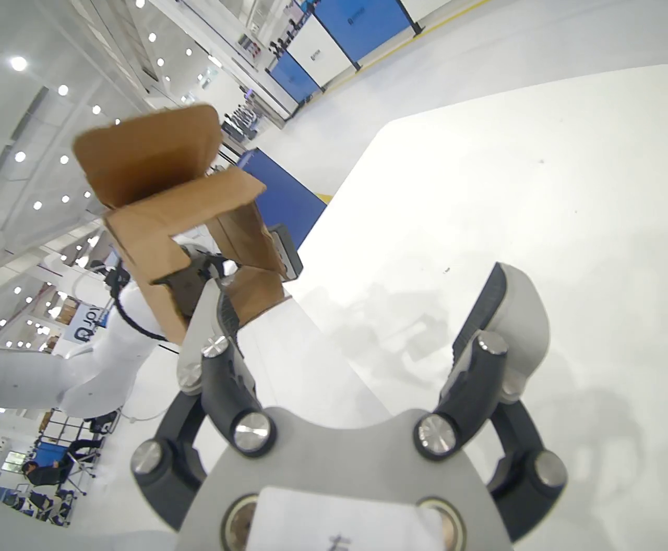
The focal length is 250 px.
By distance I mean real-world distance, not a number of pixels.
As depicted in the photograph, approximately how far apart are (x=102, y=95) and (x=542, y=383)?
7.649m

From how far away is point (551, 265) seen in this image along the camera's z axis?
28.3cm

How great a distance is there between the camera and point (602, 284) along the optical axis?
0.793 feet

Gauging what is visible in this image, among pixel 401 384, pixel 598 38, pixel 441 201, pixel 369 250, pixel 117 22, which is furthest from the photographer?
pixel 117 22

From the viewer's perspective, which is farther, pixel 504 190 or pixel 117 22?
pixel 117 22

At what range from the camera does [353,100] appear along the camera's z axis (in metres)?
3.557

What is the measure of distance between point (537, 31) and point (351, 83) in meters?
3.104

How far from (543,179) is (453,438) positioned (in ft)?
1.366

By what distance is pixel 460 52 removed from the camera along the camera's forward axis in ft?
6.927

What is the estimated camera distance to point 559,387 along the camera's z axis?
0.742 ft

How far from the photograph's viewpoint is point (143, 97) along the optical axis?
537.3 centimetres

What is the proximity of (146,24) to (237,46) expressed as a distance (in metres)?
1.722

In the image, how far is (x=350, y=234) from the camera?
0.597 m

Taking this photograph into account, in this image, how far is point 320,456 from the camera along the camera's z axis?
2.07 inches

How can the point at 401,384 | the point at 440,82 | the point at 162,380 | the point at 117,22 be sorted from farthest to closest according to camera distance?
the point at 117,22, the point at 162,380, the point at 440,82, the point at 401,384

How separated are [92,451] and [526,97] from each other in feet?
21.049

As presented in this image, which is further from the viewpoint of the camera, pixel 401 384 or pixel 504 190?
pixel 504 190

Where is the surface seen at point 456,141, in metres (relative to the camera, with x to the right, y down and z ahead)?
(0.237, -0.250, 0.508)

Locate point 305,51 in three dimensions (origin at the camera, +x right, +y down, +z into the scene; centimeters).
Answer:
(-64.7, -386.0, 442.3)

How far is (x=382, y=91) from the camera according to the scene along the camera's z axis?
293.7 cm

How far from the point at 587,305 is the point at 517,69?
6.485 feet

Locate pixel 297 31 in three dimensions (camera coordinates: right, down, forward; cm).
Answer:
(-75.4, -402.8, 415.3)

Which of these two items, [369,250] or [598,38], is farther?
[598,38]
